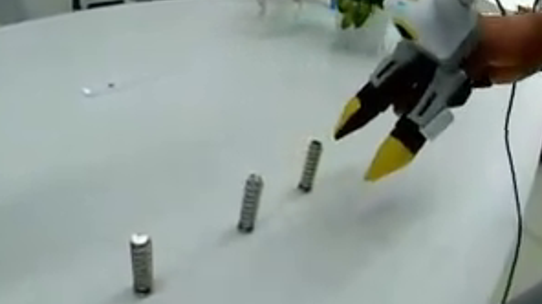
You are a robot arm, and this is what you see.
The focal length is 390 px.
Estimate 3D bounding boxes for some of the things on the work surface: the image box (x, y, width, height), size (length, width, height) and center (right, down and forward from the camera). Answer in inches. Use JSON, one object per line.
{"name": "silver cylindrical battery", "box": [130, 234, 24, 61], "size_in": [0.5, 0.4, 2.3], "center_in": [-3.6, 3.3, 10.1]}

